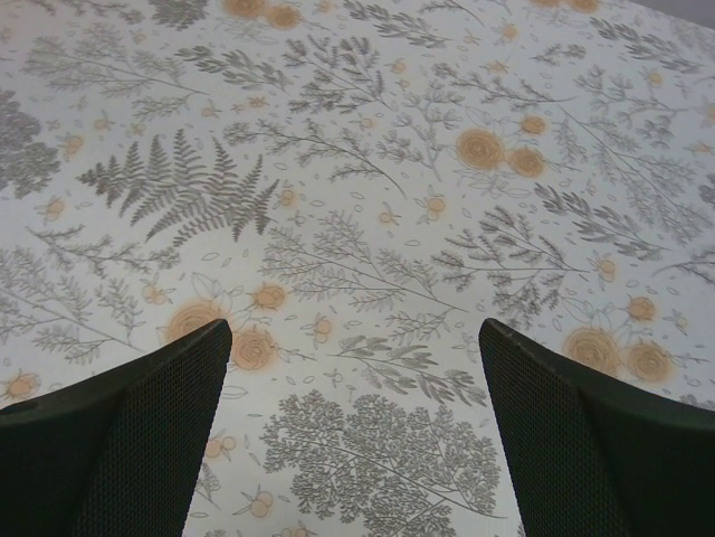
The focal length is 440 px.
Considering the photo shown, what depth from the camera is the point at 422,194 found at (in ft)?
1.141

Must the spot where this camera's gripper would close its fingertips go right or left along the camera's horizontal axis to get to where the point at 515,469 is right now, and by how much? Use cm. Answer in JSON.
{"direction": "right", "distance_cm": 4.4}

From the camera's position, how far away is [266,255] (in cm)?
32.6

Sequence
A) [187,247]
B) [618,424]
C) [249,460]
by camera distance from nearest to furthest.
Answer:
[618,424] → [249,460] → [187,247]

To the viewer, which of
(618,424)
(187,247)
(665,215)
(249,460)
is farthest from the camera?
(665,215)

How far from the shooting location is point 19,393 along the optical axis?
0.288 meters

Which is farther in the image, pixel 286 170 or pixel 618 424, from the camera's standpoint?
pixel 286 170

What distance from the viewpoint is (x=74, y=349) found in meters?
0.298

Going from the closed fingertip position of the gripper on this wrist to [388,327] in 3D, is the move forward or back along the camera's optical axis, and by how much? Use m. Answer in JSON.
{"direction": "forward", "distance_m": 0.162}

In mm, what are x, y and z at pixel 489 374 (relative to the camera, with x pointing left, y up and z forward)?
(-42, -32, 140)

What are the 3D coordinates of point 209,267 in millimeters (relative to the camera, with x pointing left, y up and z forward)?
(109, 4, 322)

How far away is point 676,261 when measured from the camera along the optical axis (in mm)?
336

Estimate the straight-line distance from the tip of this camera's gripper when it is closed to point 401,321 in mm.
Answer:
167

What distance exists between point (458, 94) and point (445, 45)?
2.24 inches

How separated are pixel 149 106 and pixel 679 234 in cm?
44.5

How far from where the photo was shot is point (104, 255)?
1.056ft

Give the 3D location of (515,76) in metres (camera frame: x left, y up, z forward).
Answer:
(-0.142, 0.176, 0.391)

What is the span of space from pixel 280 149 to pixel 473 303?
0.195 m

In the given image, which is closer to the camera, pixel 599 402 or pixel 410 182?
pixel 599 402

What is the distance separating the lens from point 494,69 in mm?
393

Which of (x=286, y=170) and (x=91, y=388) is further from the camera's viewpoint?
(x=286, y=170)

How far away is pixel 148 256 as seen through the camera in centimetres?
32.3

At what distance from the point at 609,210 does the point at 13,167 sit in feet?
1.560

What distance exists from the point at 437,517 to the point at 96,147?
374mm

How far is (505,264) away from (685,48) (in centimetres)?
29.5

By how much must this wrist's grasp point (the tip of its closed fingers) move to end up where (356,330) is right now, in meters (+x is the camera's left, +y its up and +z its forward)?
(-0.001, -0.021, 0.160)

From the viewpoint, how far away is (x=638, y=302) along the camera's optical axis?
0.324 meters
